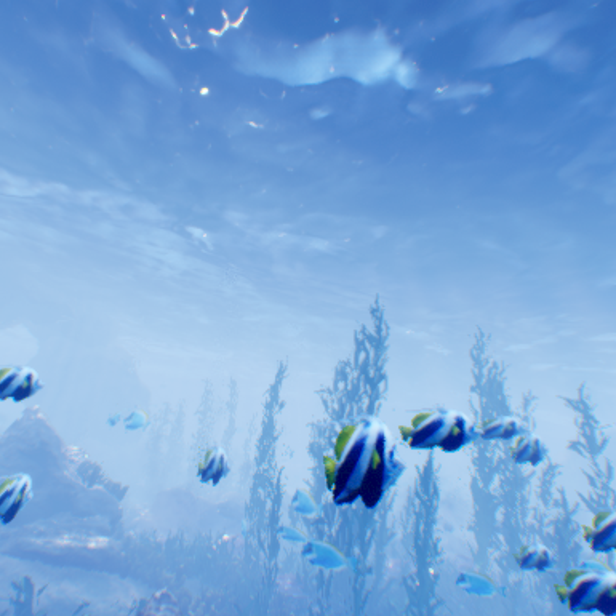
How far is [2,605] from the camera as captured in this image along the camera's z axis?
11179 mm

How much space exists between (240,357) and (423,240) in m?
36.4

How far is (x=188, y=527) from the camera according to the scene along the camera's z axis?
22.5 meters

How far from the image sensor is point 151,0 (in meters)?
9.72

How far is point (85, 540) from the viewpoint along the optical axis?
13485 millimetres

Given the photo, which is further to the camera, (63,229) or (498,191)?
(63,229)

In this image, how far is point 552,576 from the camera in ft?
42.4

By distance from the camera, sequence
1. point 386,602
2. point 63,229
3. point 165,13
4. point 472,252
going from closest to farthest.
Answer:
point 165,13 < point 386,602 < point 472,252 < point 63,229

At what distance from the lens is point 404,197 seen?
1663 centimetres

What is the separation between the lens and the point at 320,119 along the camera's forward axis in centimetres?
1302

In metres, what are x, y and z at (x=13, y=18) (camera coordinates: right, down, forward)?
(-6.53, -6.42, 10.42)

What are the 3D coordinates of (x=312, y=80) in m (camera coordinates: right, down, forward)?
(0.07, -5.30, 11.64)

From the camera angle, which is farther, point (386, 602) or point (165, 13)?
point (386, 602)

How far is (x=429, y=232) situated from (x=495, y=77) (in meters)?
8.22

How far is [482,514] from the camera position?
52.9 feet

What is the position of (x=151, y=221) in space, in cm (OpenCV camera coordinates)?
(-663, -366, 2076)

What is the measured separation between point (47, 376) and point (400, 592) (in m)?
31.7

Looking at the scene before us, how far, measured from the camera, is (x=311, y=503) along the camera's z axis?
32.0 feet

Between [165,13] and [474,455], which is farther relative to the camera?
[474,455]

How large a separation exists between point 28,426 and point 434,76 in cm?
1559

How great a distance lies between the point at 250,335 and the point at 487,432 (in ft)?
111

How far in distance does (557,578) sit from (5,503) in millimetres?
12418

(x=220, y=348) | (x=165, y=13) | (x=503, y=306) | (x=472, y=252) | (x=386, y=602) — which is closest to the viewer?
(x=165, y=13)
